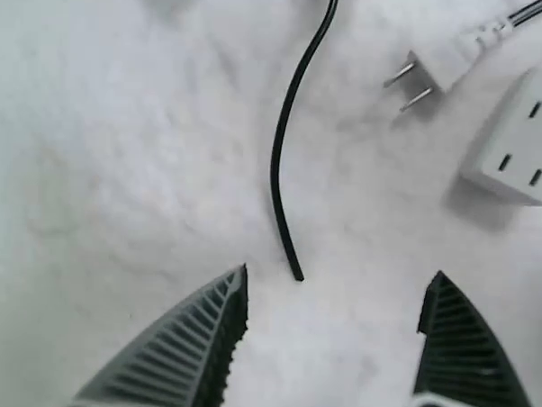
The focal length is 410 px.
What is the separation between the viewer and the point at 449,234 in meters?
0.17

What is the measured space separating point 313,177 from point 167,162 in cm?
7.1

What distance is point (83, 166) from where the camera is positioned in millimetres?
205

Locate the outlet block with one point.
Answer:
(519, 141)

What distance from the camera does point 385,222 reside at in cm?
18.0

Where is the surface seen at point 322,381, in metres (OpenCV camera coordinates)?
(0.024, 0.082, 0.189)

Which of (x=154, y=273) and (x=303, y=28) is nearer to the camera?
(x=303, y=28)

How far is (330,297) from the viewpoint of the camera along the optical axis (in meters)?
0.19

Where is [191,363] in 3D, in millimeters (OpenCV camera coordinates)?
(-17, 34, 87)

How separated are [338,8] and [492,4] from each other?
0.06 meters

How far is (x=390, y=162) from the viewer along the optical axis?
17.8 centimetres

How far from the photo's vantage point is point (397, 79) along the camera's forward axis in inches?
6.89

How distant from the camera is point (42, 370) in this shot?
21.7 cm

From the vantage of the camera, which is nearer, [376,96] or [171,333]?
[171,333]

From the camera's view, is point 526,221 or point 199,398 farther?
point 526,221

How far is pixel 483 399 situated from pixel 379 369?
0.376 ft

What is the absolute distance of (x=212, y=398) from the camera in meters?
0.09
